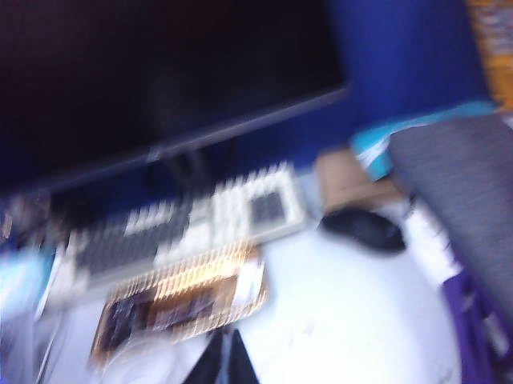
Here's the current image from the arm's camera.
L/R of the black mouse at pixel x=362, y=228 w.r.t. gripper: right
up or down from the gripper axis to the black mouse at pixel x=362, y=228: down
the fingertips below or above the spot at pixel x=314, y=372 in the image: above
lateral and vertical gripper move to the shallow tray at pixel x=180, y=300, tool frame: 10cm left, 30cm down
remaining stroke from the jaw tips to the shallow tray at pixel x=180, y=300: 28cm
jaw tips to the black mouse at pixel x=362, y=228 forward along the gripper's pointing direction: 32cm
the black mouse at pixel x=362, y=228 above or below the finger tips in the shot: above
